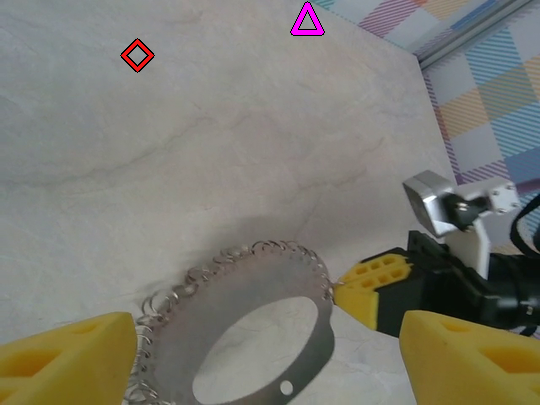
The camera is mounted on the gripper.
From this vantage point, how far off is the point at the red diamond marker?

33.6 cm

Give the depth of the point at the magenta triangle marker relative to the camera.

54.5 cm

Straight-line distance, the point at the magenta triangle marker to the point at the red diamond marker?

32.8 cm

